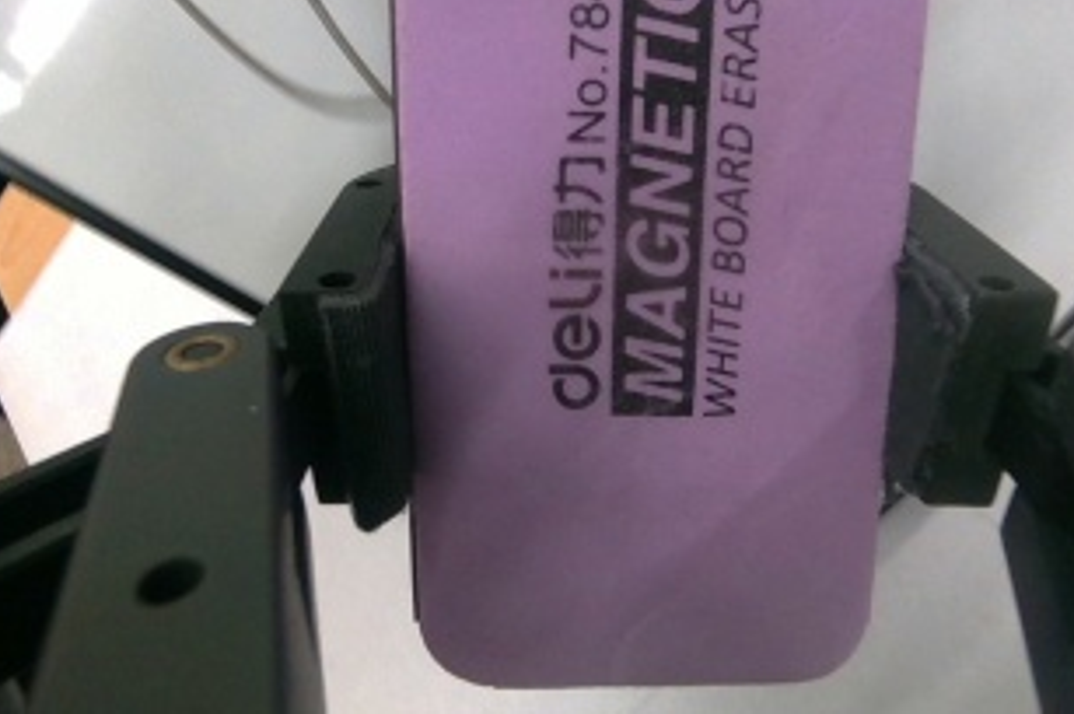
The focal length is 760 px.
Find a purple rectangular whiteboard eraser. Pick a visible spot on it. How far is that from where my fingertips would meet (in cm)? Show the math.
Where the fingertips would meet: pixel (611, 261), depth ≈ 10.8 cm
Purple rectangular whiteboard eraser: pixel (662, 22), depth ≈ 8.2 cm
Forward = object depth - fingertip depth = 8.2 - 10.8 = -2.6 cm
Right of the fingertips ≈ 0.5 cm
Down from the fingertips ≈ -2.5 cm
Total distance = sqrt(forward^2 + right^2 + down^2) = sqrt((-2.6)^2 + 0.5^2 + (-2.5)^2) = 3.6 cm
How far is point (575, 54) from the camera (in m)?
0.083
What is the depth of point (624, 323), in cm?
9.0
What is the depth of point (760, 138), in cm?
8.6
